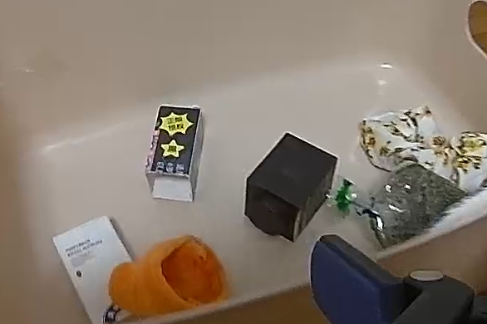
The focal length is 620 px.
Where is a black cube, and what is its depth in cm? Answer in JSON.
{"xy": [290, 185], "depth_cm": 30.3}
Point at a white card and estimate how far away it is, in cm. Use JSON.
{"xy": [89, 268], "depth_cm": 29.6}
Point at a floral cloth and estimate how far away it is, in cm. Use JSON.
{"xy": [434, 148], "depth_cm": 32.6}
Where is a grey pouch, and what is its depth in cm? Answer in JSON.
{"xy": [410, 204], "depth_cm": 30.8}
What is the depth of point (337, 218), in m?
0.326
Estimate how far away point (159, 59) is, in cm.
36.6
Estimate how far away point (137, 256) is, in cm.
32.2
